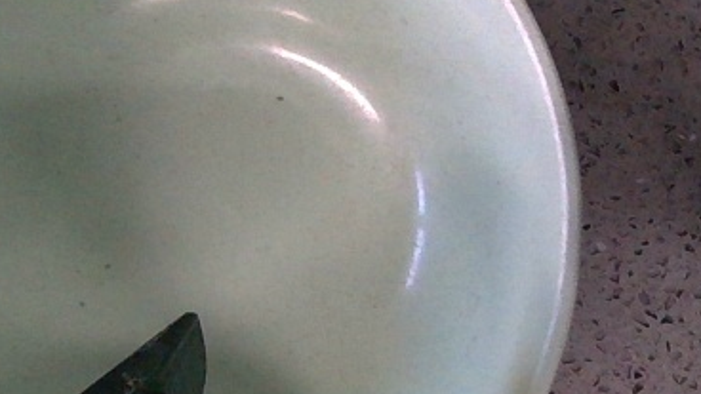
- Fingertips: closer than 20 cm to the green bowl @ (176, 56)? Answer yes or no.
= Yes
